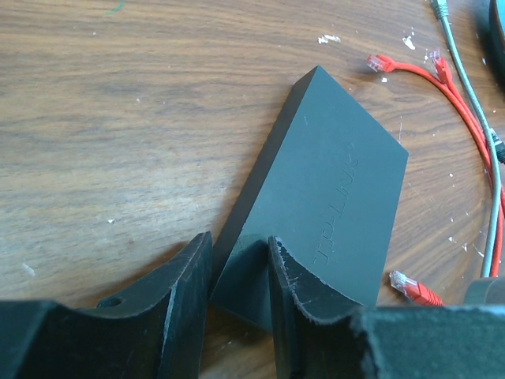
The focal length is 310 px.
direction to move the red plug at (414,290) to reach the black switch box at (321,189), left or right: left
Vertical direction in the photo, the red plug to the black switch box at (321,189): up.
